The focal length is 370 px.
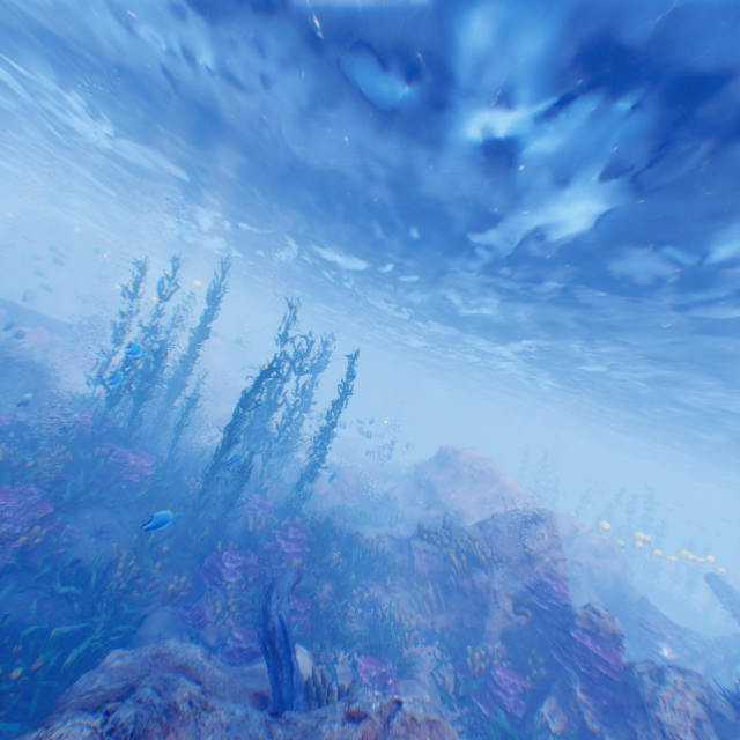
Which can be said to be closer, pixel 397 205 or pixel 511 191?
pixel 511 191

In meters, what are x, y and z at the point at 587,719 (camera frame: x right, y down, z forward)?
(4.36, 7.00, 7.41)

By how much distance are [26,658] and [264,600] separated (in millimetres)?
3718

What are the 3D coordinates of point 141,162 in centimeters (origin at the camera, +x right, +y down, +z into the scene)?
(-1160, -1054, 1880)

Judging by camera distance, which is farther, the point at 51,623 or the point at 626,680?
the point at 626,680

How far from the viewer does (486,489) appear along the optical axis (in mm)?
20688

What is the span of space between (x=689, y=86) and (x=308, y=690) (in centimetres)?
1236

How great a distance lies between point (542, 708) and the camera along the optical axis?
25.5 ft

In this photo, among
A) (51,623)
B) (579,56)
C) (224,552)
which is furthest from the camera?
(224,552)

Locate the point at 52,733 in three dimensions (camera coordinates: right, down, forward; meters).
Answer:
(-2.97, 3.40, 3.46)

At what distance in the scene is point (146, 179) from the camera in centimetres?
2100

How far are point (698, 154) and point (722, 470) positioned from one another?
42438mm

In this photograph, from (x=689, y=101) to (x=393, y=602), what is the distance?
44.6ft

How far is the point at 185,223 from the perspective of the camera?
87.4 feet

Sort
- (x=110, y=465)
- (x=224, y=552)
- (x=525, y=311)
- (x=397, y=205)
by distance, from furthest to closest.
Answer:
(x=525, y=311) → (x=397, y=205) → (x=110, y=465) → (x=224, y=552)

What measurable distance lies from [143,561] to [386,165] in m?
12.6

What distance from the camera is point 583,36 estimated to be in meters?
6.10

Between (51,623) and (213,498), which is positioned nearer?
(51,623)

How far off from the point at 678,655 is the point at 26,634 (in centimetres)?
2038

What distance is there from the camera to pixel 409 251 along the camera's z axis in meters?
16.5

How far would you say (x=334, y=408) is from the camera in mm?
13438

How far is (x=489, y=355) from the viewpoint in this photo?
28.7 m

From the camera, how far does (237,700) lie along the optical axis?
185 inches
